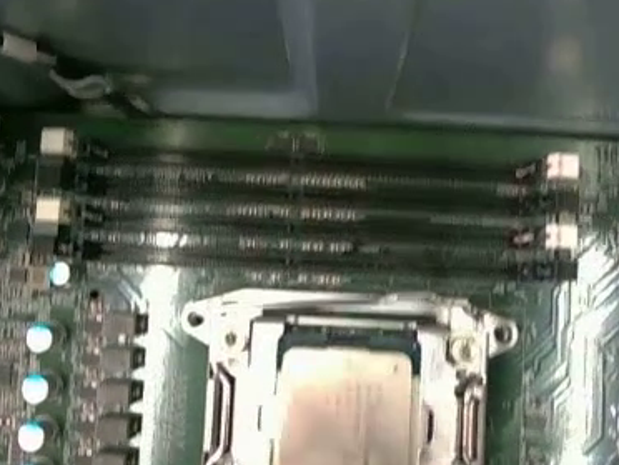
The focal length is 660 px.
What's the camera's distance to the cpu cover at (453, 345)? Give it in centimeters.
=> Looks like 19.4 centimeters.
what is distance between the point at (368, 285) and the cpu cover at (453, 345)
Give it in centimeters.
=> Around 3.1 centimeters, point to point.
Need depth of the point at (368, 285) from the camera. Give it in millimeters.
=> The depth is 201 millimeters.
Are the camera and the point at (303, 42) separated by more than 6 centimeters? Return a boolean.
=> true
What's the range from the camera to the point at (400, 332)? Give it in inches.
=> About 7.8 inches.
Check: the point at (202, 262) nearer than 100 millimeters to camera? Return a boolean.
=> false
